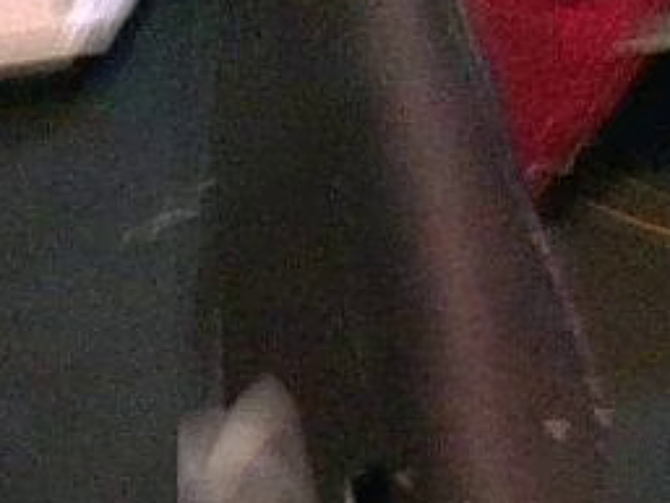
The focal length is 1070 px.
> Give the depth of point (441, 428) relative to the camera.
Somewhere near 0.09 m.
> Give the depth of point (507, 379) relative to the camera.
Somewhere near 0.09 m.
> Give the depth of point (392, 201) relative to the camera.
Somewhere near 0.11 m.
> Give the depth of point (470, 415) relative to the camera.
Somewhere near 0.09 m.
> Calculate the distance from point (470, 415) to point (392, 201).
It's about 0.03 m.
